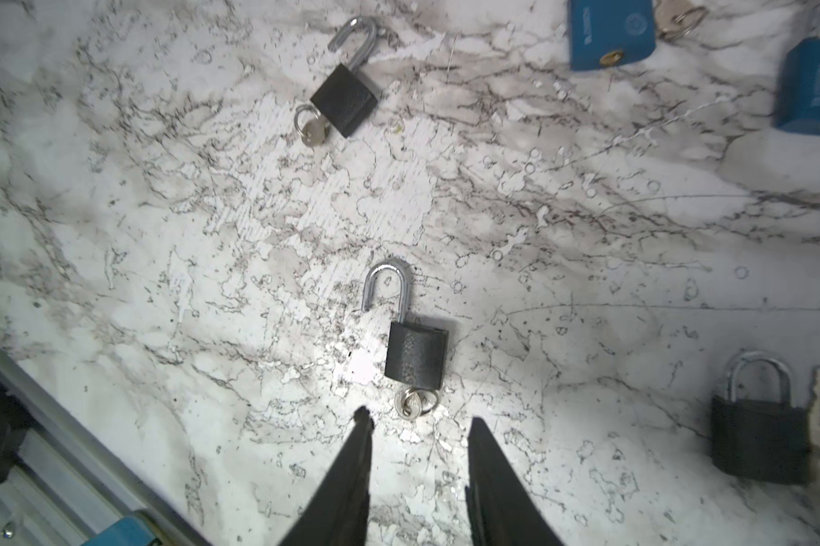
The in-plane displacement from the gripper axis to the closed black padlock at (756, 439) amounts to 14.1 cm right and 3.2 cm down.
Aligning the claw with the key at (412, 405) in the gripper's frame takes 0.5 cm left and 4.9 cm down.
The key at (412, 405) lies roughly 7.1 cm from the fingertips.
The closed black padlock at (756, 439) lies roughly 14.6 cm from the fingertips.
